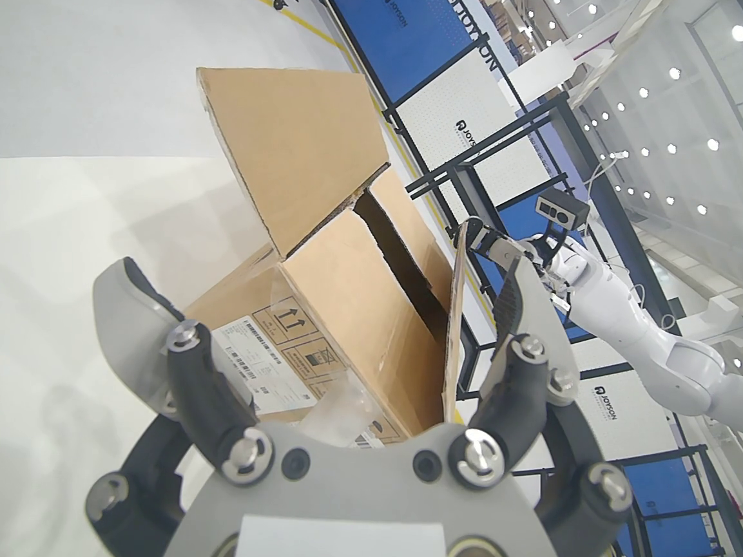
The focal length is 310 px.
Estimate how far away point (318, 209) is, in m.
0.239
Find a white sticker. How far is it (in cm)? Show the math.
Location: (276, 389)
Endpoints: (221, 327), (291, 410)
Size in the image = √((291 − 221)² + (410 − 327)²) = 109 px
True size ≈ 9.5 cm
Depth = focal length × true size ÷ size in the image = 310 × 9.5 ÷ 109 = 27.0 cm
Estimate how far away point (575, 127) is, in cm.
78.7
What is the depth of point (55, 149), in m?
0.799
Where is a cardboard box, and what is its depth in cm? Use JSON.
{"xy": [351, 283], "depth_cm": 24.4}
